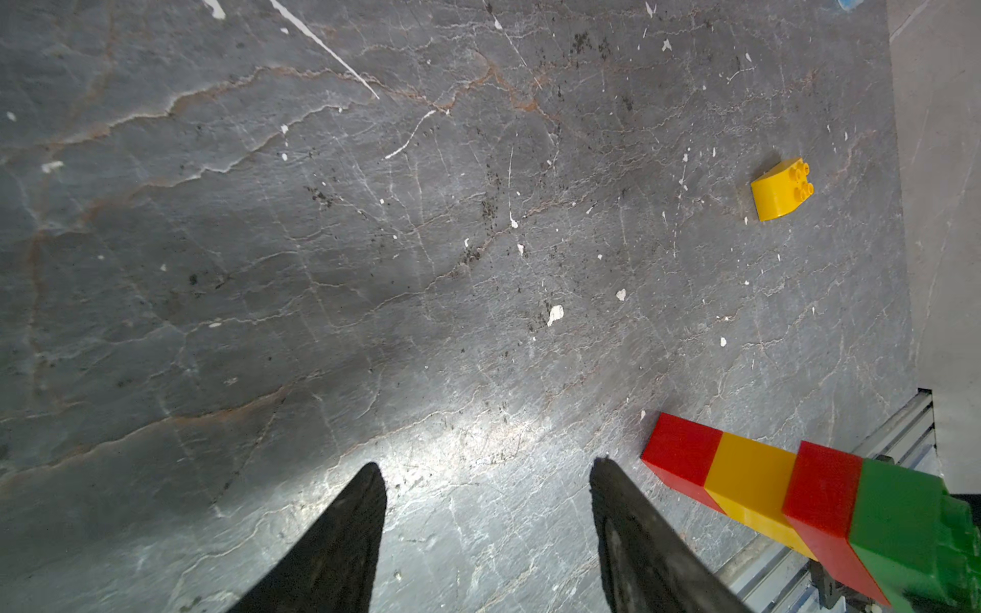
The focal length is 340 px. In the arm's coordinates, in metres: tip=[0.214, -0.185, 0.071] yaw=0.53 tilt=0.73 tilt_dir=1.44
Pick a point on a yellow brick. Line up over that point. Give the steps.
Yellow brick: pixel (747, 481)
Where the gripper would land: (423, 429)
Offset right in the image ≈ 0.141 m
Offset up in the image ≈ -0.029 m
Image right, in the arm's axes = (cos(yaw), sin(yaw)) = (cos(0.53), sin(0.53)) = (0.863, 0.506)
Image up, in the arm's axes = (-sin(yaw), cos(yaw)) = (-0.506, 0.863)
Move = offset right · image right + offset up · image up = 0.141 · (0.863, 0.506) + (-0.029) · (-0.506, 0.863) = (0.136, 0.046) m
Target = tip + move = (0.214, -0.185) + (0.136, 0.046) = (0.350, -0.139) m
Length of the move = √(0.136² + 0.046²) = 0.144 m
Already lined up (within 0.02 m)? 0.144 ≥ 0.02, so no
